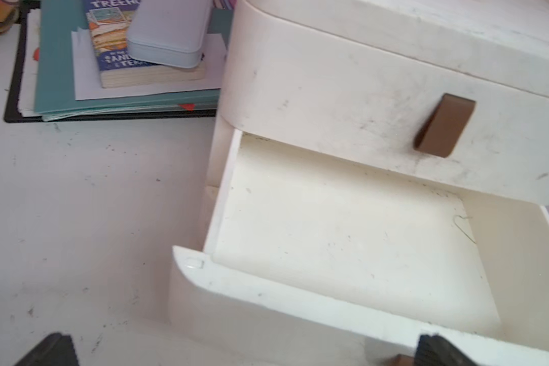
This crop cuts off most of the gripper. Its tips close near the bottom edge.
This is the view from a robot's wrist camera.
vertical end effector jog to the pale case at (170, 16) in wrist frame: up: 47 millimeters
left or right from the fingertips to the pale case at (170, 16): left
